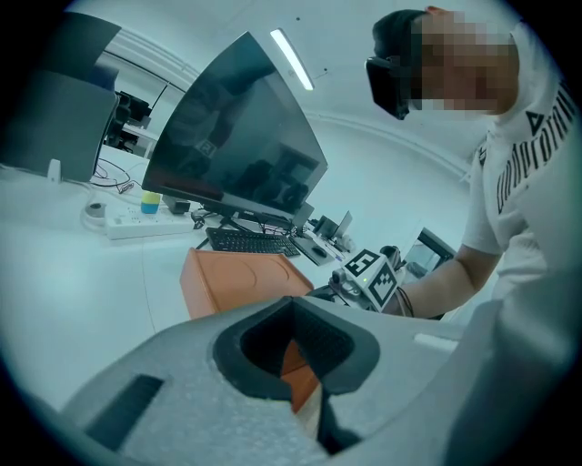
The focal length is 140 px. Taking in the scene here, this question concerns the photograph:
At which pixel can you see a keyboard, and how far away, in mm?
(250,242), 457 mm

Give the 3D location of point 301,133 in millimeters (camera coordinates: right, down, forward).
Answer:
(33, -317, 395)

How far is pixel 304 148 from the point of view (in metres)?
0.45

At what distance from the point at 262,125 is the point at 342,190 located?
2.51 meters

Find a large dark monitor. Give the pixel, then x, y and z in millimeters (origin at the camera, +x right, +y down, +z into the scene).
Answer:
(237,154), at (-132, -188, 302)

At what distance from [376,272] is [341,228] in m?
1.73

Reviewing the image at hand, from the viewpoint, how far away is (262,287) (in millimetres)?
237

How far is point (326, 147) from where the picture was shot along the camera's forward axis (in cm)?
274.5

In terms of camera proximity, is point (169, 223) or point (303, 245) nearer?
point (169, 223)

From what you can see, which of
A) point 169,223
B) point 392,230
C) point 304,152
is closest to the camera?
point 169,223

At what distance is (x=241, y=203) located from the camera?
413 mm

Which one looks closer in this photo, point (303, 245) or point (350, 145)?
point (303, 245)

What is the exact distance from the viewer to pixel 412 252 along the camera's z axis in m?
2.00

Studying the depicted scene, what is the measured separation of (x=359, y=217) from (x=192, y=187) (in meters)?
2.51

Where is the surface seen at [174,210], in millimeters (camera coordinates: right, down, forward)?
(-324, -54, 310)

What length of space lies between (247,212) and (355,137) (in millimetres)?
3108

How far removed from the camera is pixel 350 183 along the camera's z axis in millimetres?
2437

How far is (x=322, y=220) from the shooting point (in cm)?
150.1

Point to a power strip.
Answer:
[137, 223]

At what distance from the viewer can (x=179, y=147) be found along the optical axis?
0.650 feet
